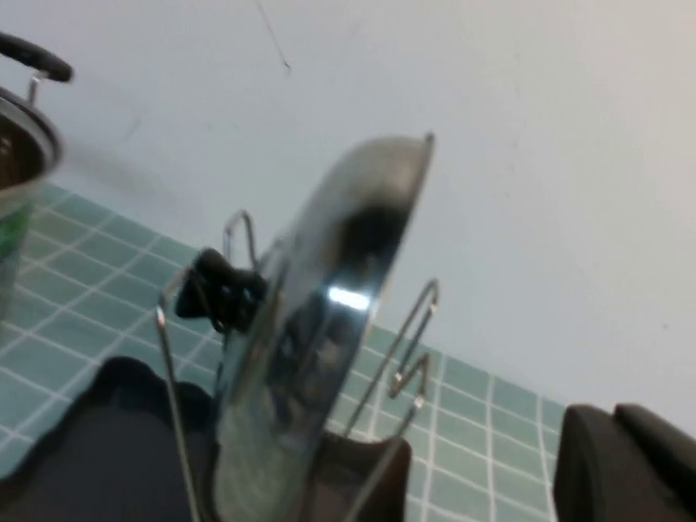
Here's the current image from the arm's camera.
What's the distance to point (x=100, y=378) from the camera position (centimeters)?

43.6 cm

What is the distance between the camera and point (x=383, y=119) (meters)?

0.554 m

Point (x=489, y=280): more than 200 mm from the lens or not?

Yes

